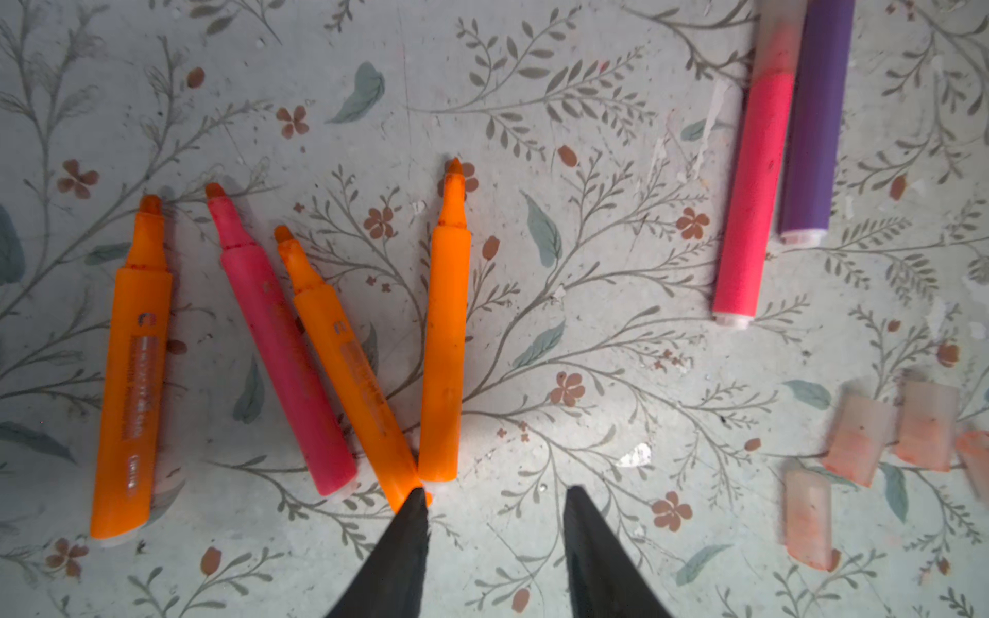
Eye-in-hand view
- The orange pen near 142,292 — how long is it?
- 11.9 cm
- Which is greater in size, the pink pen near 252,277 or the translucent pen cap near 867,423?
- the pink pen
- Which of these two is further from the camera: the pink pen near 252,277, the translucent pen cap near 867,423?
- the translucent pen cap
